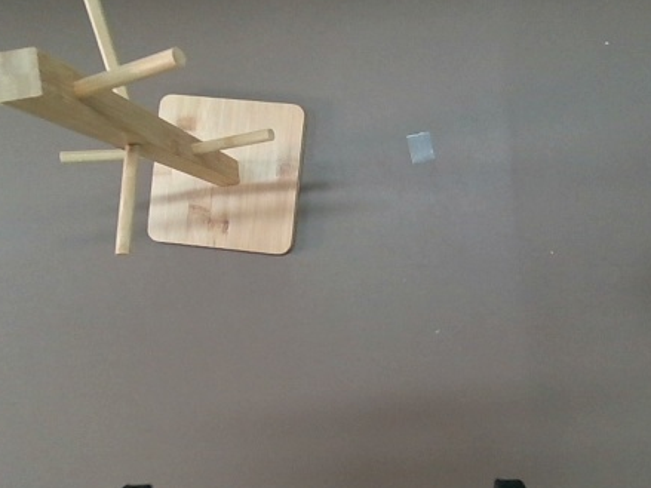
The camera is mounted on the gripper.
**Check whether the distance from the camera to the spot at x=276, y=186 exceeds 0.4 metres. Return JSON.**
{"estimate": true}

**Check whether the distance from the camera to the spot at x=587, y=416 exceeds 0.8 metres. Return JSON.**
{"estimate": false}

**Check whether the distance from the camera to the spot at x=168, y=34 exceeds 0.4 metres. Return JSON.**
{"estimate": true}

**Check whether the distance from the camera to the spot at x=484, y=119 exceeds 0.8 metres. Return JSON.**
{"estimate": false}

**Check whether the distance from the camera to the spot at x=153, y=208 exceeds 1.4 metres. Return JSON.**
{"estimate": false}

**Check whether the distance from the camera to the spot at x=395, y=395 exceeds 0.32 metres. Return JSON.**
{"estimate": true}

